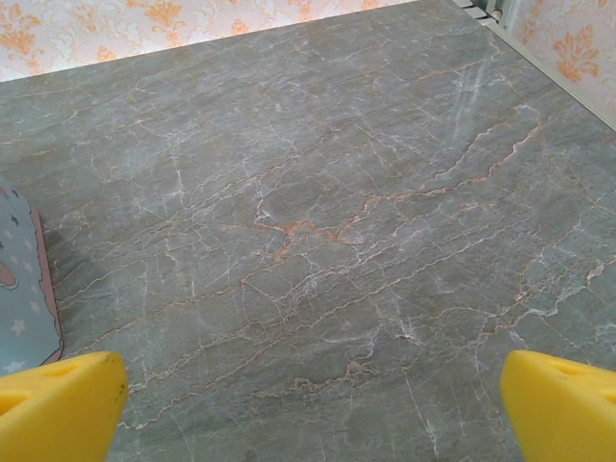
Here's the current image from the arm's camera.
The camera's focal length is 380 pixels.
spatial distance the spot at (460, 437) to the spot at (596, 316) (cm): 8.2
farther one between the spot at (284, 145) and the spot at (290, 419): spot at (284, 145)
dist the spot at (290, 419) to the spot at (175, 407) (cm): 4.8
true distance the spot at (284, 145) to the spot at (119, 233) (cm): 11.7
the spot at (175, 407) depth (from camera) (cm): 15.5
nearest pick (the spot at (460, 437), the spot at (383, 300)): spot at (460, 437)
